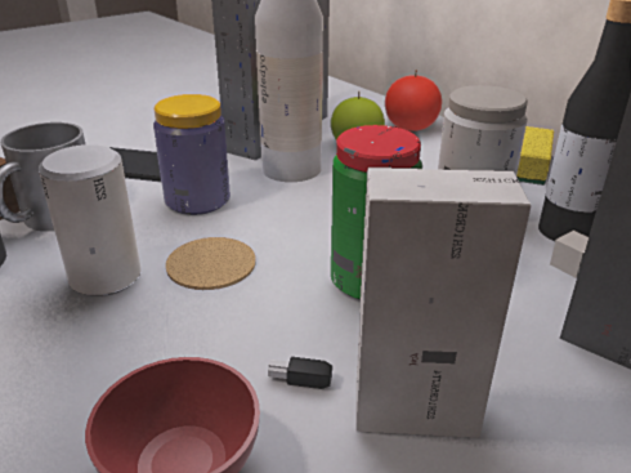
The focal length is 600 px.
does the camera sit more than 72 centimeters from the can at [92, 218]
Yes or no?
no
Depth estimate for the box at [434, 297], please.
34.3 centimeters
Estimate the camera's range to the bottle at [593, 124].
54.7 centimeters
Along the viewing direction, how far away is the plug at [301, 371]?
43.4 centimeters
